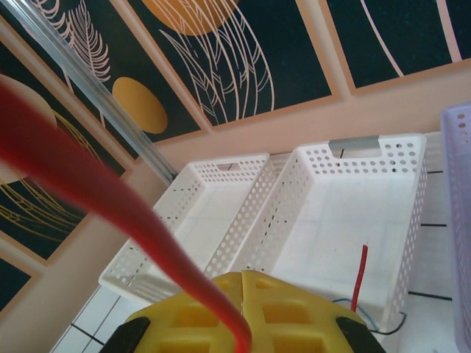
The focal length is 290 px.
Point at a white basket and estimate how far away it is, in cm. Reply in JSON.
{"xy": [329, 205], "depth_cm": 49.6}
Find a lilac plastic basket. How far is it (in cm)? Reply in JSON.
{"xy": [457, 115], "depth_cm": 40.0}
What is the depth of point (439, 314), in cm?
31.0
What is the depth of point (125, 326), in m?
0.061
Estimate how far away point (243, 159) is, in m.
0.607
